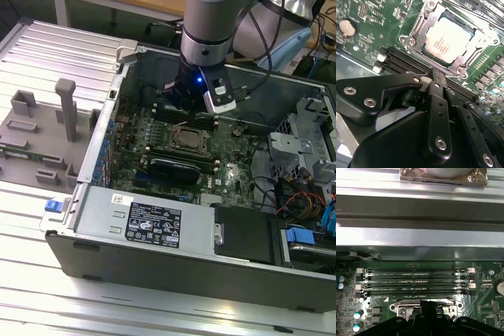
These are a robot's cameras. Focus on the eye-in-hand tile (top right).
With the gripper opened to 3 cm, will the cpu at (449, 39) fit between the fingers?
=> No
